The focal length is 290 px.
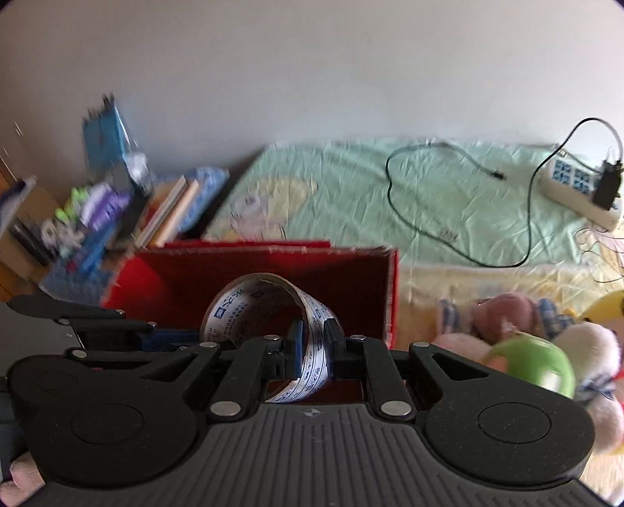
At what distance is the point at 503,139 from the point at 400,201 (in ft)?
0.960

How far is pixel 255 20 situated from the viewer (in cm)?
42.3

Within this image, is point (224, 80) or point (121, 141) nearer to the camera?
point (224, 80)

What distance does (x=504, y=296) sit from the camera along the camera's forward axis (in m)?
0.241

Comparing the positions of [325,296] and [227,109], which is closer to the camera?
[325,296]

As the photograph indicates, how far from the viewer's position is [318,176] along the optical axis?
0.520 metres

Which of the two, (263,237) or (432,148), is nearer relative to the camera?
(263,237)

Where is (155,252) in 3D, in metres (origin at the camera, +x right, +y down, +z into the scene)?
(-0.174, 0.000, 0.288)

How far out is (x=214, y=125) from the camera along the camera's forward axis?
0.647 meters

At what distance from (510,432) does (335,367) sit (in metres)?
0.063

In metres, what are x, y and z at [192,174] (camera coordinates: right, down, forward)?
(-0.291, -0.189, 0.644)

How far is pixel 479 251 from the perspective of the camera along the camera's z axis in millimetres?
344

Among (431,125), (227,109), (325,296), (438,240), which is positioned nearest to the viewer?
(325,296)

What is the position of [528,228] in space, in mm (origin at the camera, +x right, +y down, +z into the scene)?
(321, -36, 346)

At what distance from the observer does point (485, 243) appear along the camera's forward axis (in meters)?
0.349

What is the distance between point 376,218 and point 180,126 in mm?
587

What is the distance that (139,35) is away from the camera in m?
0.464

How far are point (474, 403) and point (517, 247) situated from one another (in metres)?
0.374

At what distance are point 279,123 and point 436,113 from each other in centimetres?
33.7

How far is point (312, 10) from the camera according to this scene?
0.389 meters

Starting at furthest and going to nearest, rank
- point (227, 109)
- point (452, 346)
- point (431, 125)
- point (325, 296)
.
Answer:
1. point (227, 109)
2. point (431, 125)
3. point (325, 296)
4. point (452, 346)

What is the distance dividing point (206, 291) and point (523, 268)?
0.405 metres

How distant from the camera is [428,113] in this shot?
19.23 inches
